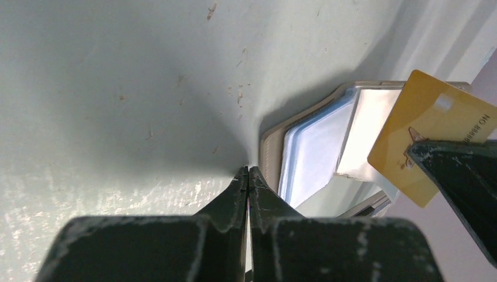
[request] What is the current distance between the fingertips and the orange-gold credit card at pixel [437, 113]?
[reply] 125 mm.
